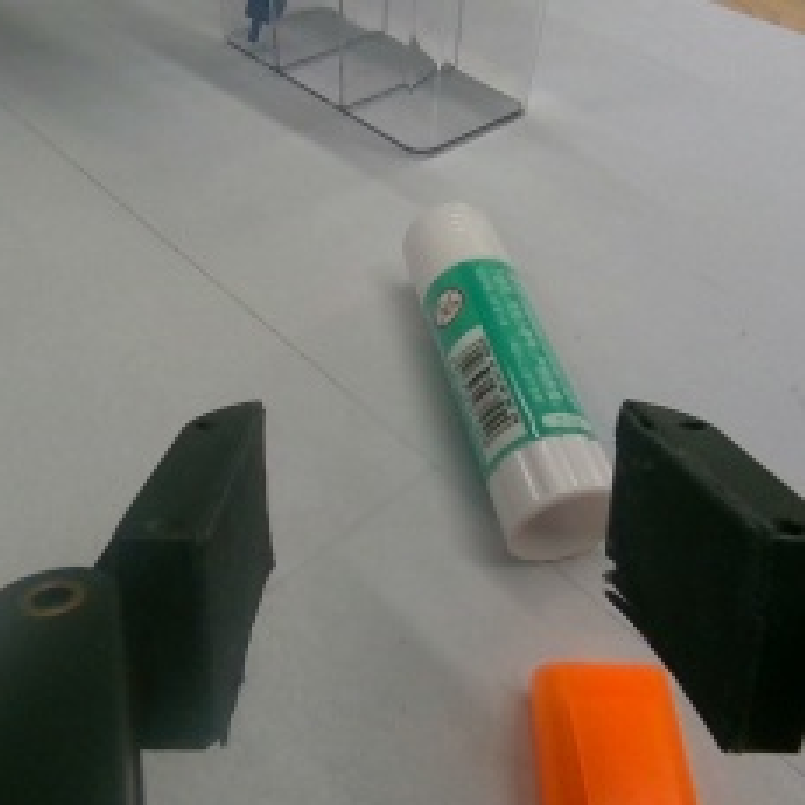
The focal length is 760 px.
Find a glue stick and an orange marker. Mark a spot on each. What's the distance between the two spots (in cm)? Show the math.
Glue stick: pixel (537, 449), depth ≈ 15.1 cm
Orange marker: pixel (607, 743), depth ≈ 12.4 cm
Offset in the image plane ≈ 4.7 cm
Depth offset = 15.1 − 12.4 = 2.7 cm
Total distance = √(offset in the image plane² + depth offset²) = √(4.7² + 2.7²) = 5.4 cm
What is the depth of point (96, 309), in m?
0.211
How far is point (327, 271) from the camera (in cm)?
22.5
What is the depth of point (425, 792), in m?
0.132
